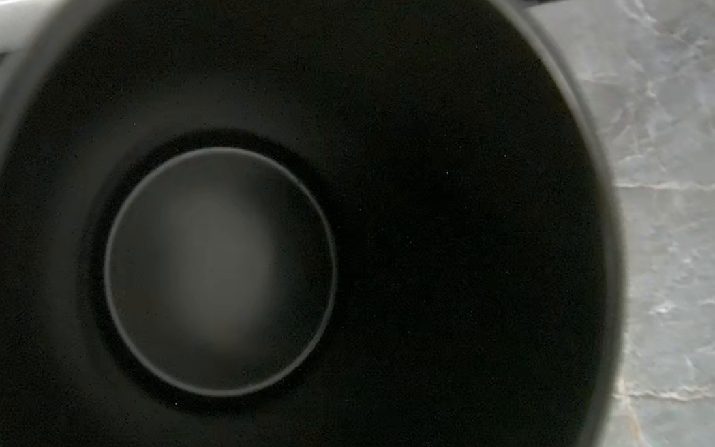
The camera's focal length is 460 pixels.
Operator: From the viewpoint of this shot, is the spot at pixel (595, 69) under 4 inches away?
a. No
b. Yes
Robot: a
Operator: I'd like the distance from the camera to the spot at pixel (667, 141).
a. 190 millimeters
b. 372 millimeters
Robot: a
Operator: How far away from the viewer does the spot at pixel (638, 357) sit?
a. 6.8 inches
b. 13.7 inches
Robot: a
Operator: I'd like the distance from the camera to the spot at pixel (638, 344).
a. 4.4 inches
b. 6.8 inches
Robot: b
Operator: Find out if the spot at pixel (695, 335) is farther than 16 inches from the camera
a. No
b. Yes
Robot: a
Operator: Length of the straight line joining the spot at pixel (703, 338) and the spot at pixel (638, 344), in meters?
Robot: 0.023 meters
